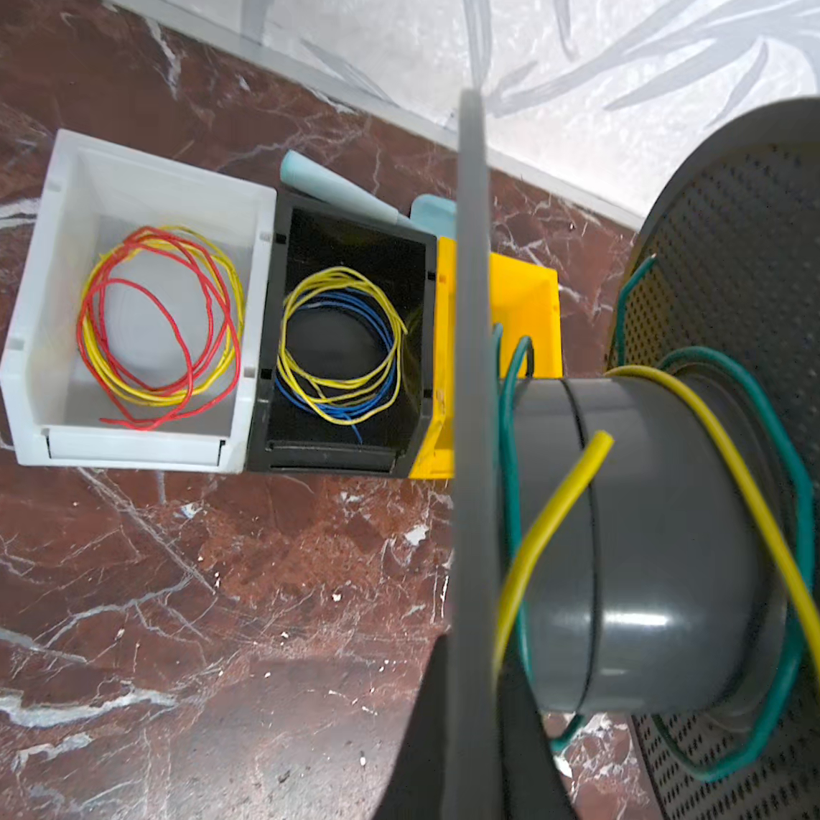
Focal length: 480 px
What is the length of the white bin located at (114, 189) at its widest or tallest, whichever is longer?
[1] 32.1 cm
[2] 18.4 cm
2
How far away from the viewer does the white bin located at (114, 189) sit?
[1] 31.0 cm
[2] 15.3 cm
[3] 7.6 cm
1
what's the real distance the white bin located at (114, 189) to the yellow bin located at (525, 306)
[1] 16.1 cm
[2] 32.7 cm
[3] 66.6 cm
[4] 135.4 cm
2
